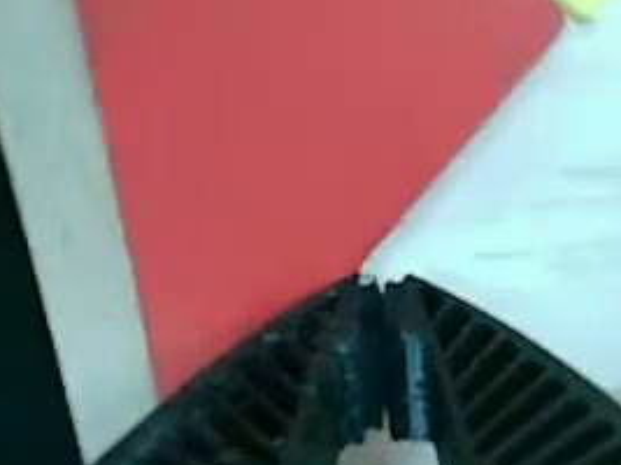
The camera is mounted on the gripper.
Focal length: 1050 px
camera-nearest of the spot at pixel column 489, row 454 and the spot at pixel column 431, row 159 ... The spot at pixel column 489, row 454.
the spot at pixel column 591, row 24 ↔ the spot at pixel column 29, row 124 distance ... 6 centimetres.
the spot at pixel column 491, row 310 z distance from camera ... 14 centimetres.
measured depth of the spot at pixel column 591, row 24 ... 12 centimetres.
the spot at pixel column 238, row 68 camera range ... 12 centimetres.
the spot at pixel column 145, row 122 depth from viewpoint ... 12 centimetres.
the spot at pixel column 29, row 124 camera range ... 12 centimetres.
